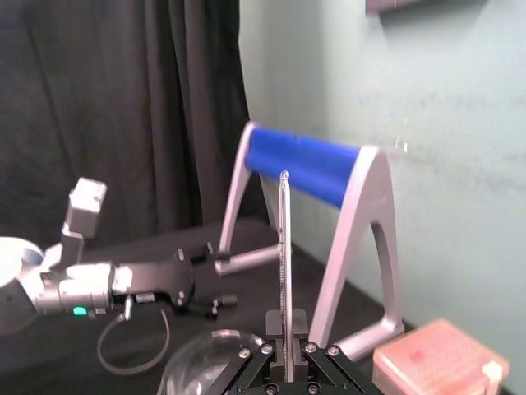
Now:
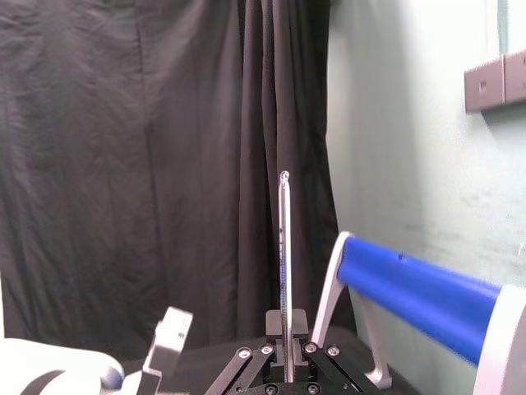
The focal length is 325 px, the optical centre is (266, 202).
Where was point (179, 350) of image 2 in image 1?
[96, 211]
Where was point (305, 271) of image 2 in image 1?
[220, 172]
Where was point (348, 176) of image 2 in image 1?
[261, 82]
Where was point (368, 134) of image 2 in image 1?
[281, 37]
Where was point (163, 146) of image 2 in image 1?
[51, 38]
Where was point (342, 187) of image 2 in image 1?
[256, 93]
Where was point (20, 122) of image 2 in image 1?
out of view
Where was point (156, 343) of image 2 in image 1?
[73, 207]
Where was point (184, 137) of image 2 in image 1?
[78, 30]
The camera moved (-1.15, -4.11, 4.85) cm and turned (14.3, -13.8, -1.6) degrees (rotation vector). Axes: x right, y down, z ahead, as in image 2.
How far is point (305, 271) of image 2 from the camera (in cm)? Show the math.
Match in image 1: (220, 172)
Lens distortion: small
Corrected for the turn = (220, 172) rotated by (-14.3, 13.8, 1.6) degrees = (299, 254)
Shift in y = 254 - 271 = -17 px
Pixels from centre = 254 - 202 = 52 px
Depth = (focal length × move down - pixels from centre × move ahead) / shift = (325 × (-4.11) - 52 × 4.85) / (-17) = (-1335.75 - 252.2) / (-17) = -1587.95 / (-17) = 93.4 cm
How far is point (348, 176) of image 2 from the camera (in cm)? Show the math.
Match in image 1: (261, 82)
Lens distortion: small
Corrected for the turn = (261, 82) rotated by (-14.3, 13.8, 1.6) degrees = (341, 167)
Shift in y = 167 - 176 = -9 px, too small to triangulate
Depth ≈ 121.8 cm
